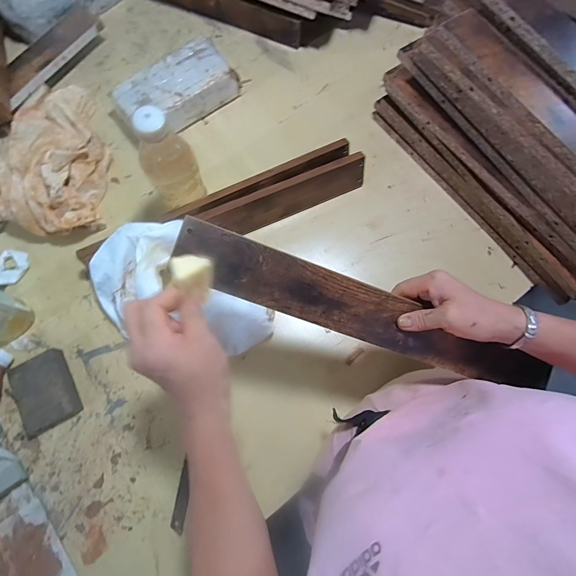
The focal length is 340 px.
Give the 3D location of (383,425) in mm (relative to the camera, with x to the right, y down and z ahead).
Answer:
(102, 146, 361)

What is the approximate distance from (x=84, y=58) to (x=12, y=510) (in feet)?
2.615

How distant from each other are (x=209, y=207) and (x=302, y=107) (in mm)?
306

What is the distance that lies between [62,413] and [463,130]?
2.459 ft

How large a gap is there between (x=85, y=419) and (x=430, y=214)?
65.7 centimetres

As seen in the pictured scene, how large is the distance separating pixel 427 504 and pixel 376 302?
189 mm

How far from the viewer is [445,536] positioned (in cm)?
22.0

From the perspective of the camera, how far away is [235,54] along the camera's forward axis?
0.705 meters

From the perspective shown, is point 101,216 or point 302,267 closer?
point 302,267

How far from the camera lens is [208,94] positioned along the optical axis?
610 mm

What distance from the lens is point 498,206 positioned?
1.789ft

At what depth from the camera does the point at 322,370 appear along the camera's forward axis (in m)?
0.553

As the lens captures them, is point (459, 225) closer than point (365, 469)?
No

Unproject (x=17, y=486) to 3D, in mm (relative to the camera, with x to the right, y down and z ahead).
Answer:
(-397, 292, 498)

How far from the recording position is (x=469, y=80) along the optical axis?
0.472 m

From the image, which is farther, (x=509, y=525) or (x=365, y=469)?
(x=365, y=469)

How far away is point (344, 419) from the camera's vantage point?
1.480 ft

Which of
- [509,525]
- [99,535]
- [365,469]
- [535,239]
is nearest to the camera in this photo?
[509,525]

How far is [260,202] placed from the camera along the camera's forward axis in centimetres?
57.1

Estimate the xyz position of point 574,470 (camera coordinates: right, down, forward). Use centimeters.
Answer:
(18.3, 11.6, 21.6)

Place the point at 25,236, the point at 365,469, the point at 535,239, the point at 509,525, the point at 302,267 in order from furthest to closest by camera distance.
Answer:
the point at 25,236
the point at 535,239
the point at 302,267
the point at 365,469
the point at 509,525

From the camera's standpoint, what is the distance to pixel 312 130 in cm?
66.9

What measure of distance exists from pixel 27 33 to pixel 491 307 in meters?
0.931
